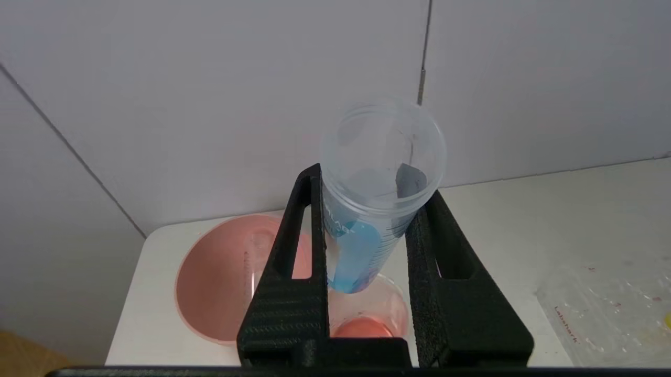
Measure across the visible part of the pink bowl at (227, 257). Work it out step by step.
True span ≈ 13.4 cm
Edge pixels: (196, 333), (241, 216)
Apparent span = sqrt((241 - 196)^2 + (333 - 216)^2) = 125 px
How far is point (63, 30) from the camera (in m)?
0.29
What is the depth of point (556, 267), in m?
0.41
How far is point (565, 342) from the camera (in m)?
0.35
